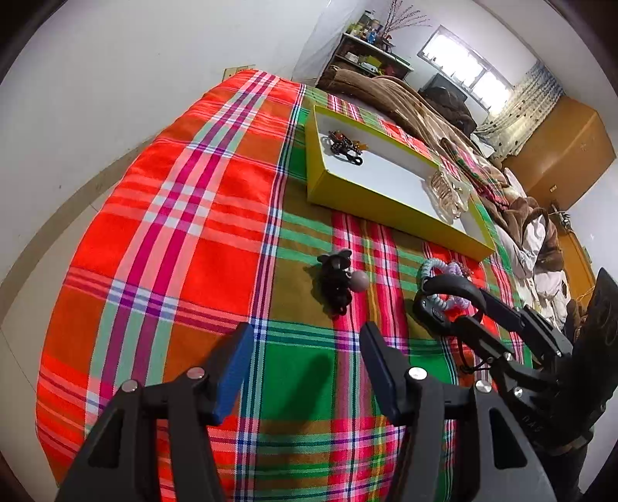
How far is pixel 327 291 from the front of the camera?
15.5 centimetres

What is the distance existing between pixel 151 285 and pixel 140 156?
0.121m

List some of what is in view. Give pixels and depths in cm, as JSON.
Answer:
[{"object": "black scrunchie", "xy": [336, 281], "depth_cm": 15.1}]

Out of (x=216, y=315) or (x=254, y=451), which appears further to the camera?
(x=216, y=315)

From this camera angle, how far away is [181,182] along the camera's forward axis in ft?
0.497

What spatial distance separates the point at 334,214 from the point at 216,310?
0.126m

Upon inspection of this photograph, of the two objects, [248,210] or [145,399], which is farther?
[248,210]

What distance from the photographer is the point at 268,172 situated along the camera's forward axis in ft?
0.628

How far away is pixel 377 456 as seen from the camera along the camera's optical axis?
0.354 feet

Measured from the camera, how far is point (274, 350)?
12.5 cm

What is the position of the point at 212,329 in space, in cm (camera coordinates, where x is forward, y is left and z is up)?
(11.7, 5.0, -3.4)

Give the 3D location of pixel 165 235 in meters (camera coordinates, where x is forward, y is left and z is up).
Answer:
(0.129, 0.087, 0.019)

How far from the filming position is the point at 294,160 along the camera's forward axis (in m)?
0.215

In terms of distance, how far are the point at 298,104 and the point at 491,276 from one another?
39.0 centimetres

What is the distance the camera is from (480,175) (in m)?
0.787

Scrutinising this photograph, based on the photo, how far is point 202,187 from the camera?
0.515 feet

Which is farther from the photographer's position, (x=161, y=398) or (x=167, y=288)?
(x=167, y=288)

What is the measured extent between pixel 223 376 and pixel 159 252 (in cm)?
8.8
